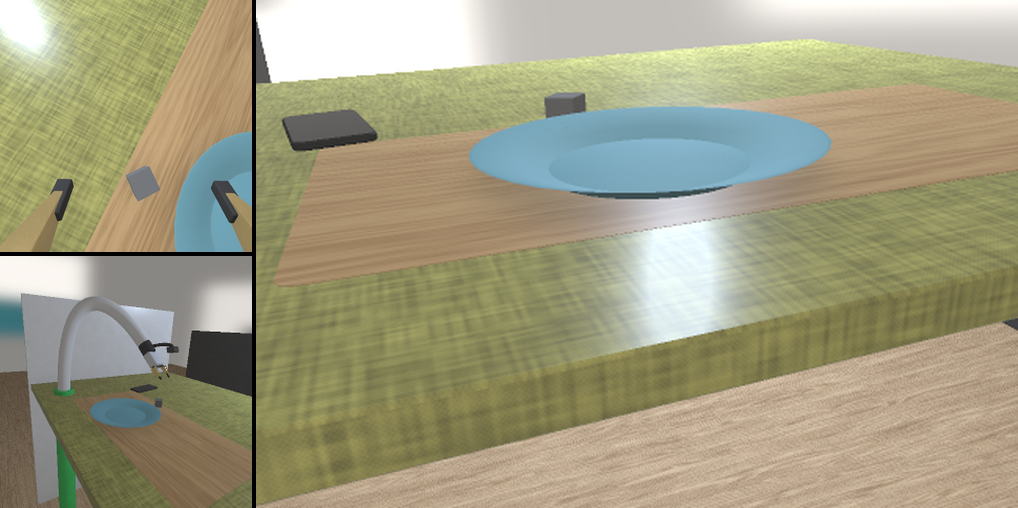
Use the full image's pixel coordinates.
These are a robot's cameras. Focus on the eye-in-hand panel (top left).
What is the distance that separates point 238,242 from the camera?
0.207 meters

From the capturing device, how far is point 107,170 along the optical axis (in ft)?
0.707

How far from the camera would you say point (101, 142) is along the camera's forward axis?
0.223 meters

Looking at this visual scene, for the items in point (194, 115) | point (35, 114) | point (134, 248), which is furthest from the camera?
point (194, 115)

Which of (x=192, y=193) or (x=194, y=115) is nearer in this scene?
(x=192, y=193)

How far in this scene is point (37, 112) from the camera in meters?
0.224

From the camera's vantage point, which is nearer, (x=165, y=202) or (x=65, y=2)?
(x=165, y=202)

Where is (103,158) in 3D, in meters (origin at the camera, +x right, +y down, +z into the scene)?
(-0.031, 0.044, 0.218)

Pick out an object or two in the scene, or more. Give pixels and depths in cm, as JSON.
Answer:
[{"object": "cube", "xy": [142, 182], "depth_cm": 18.8}]

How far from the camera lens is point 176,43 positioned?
0.880 feet

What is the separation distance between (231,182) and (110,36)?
0.284m

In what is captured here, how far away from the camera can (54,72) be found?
0.782 ft

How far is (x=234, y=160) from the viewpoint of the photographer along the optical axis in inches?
8.77

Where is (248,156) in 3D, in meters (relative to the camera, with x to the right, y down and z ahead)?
(0.172, 0.043, 0.226)

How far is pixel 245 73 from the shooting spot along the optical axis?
26.7cm

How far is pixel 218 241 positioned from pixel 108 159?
0.176 metres

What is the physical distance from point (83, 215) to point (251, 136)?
0.249 m

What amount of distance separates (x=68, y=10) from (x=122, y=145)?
23.7 centimetres
